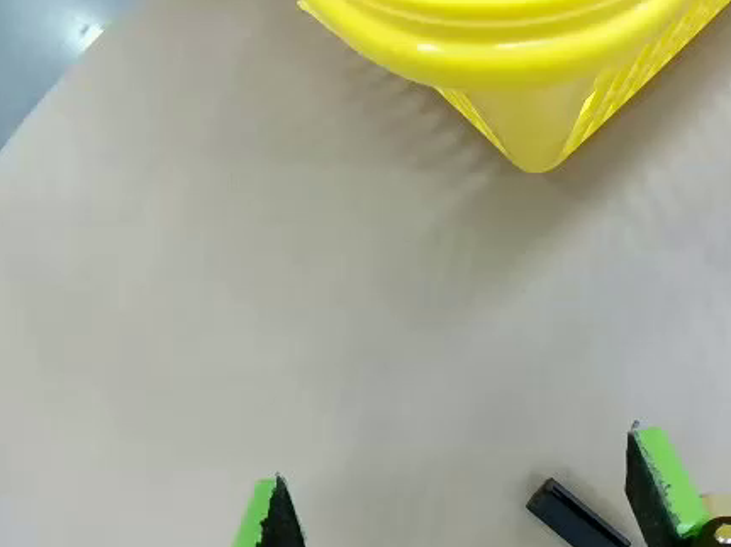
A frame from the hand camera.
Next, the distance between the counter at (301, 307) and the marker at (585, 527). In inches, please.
~5.9 inches
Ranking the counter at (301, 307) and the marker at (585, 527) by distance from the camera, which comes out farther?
the counter
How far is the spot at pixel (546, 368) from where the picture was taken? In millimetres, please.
~234 millimetres
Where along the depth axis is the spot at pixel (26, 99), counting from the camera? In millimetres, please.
~1544 millimetres
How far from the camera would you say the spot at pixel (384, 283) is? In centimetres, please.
~25.6 centimetres
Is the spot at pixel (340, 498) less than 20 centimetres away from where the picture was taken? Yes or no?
no
